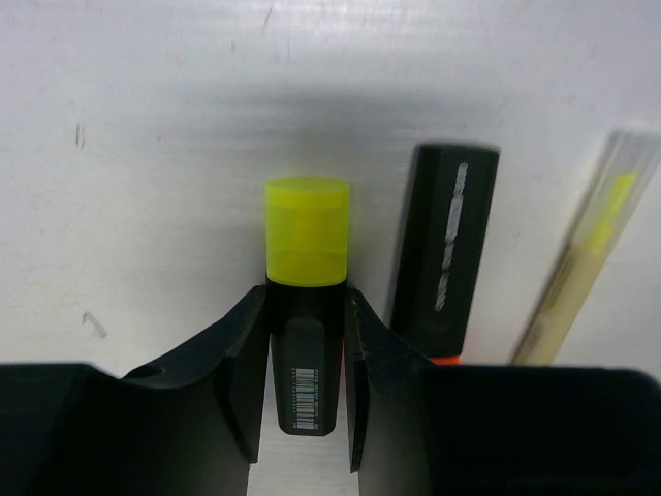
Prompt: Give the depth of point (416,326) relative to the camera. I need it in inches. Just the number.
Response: 5

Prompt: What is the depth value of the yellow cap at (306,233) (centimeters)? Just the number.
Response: 12

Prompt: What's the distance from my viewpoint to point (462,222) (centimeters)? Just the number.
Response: 13

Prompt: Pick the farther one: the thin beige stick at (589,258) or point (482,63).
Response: thin beige stick at (589,258)

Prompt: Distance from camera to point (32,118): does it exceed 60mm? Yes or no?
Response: yes

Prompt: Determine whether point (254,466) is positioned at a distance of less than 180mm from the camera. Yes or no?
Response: yes

